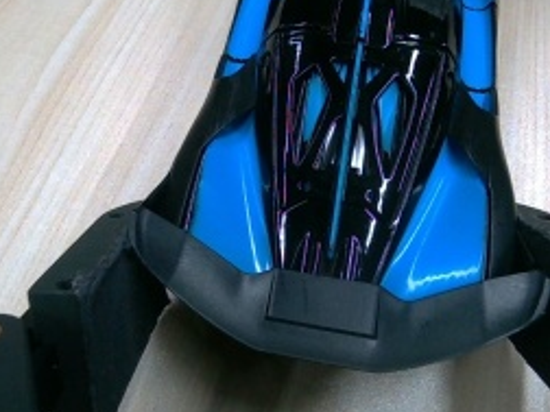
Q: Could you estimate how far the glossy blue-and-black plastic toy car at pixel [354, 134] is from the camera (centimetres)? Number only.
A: 7.9
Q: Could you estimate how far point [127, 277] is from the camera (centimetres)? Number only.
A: 7.6
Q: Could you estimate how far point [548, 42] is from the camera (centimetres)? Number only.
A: 13.6
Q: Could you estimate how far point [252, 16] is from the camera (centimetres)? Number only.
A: 9.9
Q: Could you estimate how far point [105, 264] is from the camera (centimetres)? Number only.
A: 6.9
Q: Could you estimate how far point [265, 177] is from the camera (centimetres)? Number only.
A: 8.0
